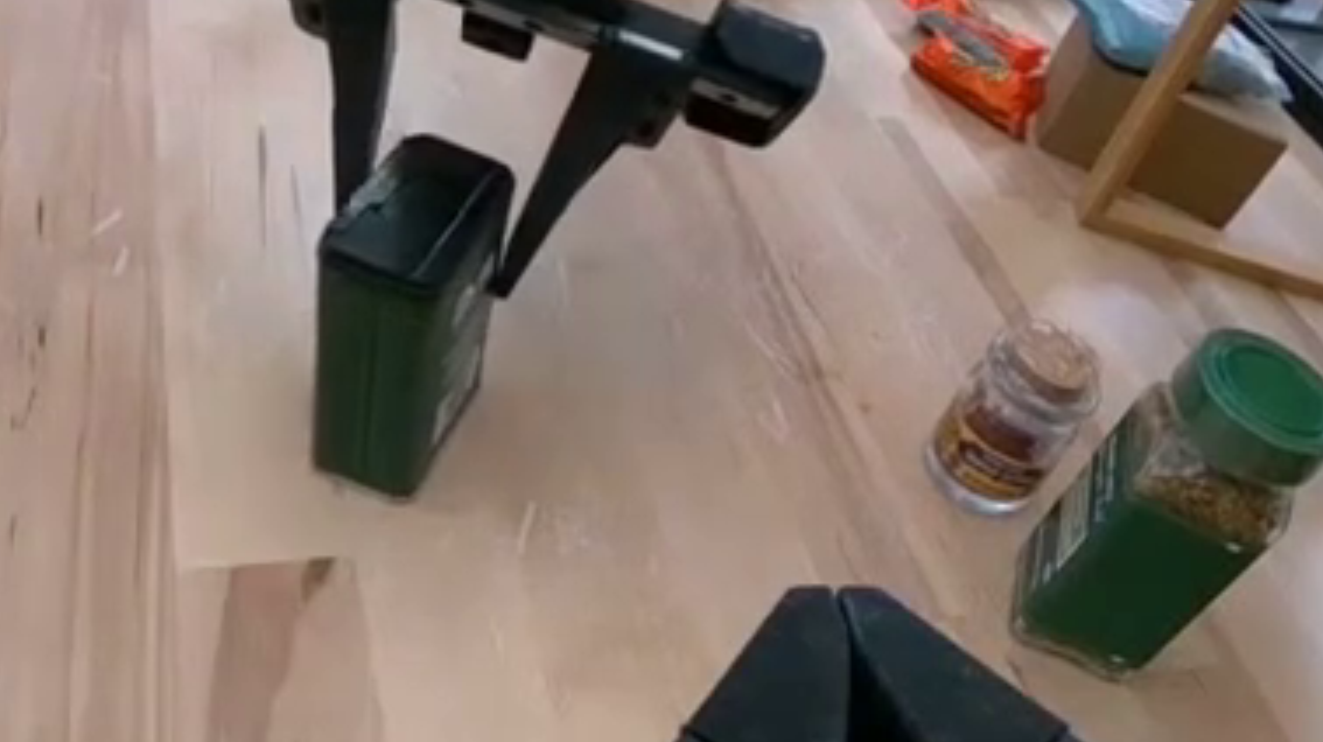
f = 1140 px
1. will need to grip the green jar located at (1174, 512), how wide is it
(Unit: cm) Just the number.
4.9
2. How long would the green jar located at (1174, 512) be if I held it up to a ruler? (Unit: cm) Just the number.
11.0
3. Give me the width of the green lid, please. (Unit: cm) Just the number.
4.1
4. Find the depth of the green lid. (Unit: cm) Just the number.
28.6
